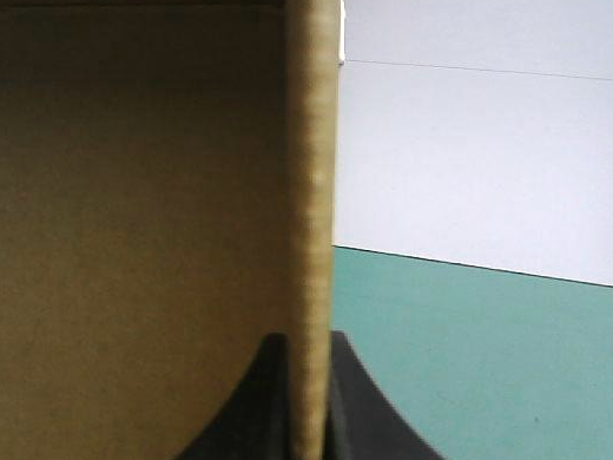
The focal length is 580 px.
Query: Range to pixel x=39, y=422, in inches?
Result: 7.0 in, roughly.
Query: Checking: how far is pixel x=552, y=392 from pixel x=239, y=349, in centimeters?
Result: Just about 36.7 cm.
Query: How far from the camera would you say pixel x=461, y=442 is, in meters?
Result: About 0.430 m from the camera.
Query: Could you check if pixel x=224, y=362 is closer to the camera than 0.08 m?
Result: no
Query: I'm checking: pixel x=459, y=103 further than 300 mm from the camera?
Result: yes
